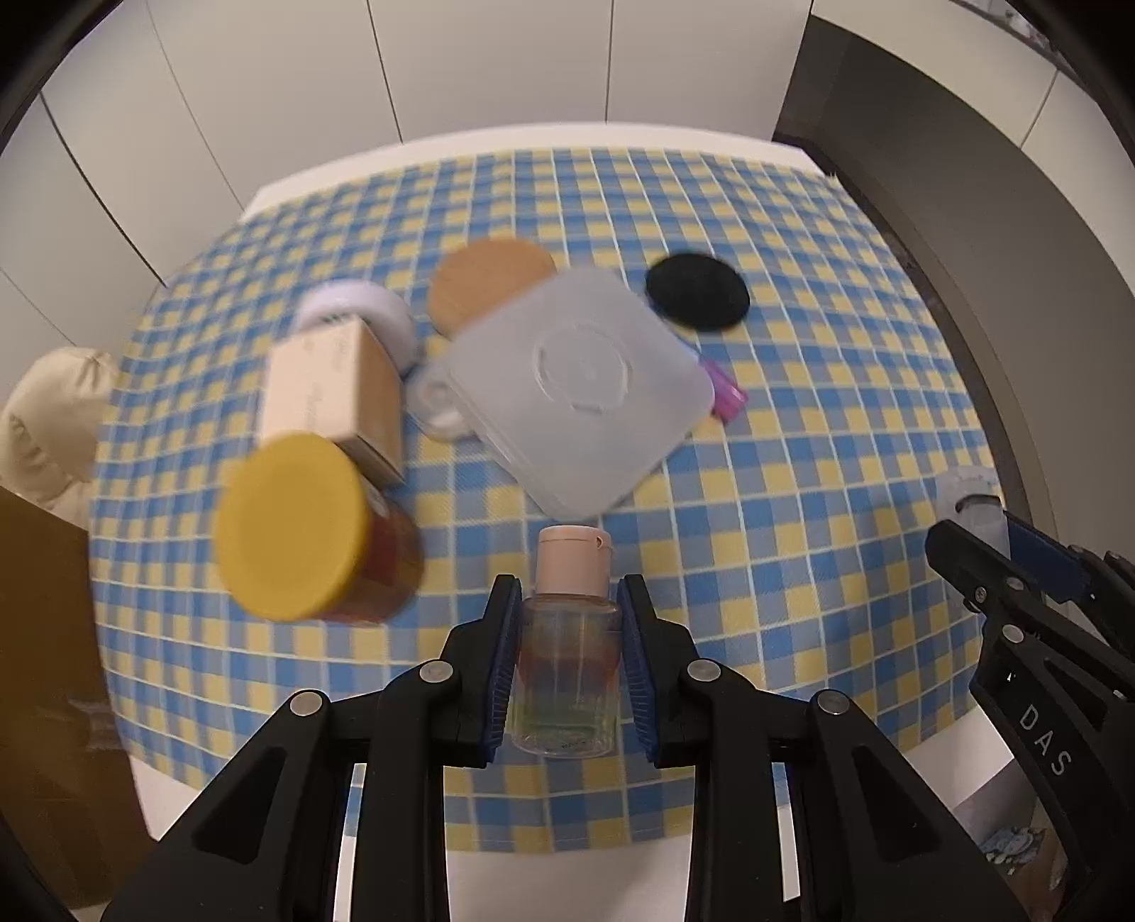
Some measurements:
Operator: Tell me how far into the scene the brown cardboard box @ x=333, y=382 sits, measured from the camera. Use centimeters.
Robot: The brown cardboard box @ x=333, y=382 appears at a camera distance of 13.2 centimeters.
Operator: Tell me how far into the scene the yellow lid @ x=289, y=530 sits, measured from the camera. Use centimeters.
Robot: The yellow lid @ x=289, y=530 appears at a camera distance of 10.5 centimeters.
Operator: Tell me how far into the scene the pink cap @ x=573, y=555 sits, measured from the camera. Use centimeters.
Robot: The pink cap @ x=573, y=555 appears at a camera distance of 11.5 centimeters.
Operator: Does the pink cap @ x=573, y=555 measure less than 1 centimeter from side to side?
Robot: no
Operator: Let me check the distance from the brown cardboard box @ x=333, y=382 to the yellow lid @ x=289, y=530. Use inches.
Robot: The brown cardboard box @ x=333, y=382 and the yellow lid @ x=289, y=530 are 2.2 inches apart.
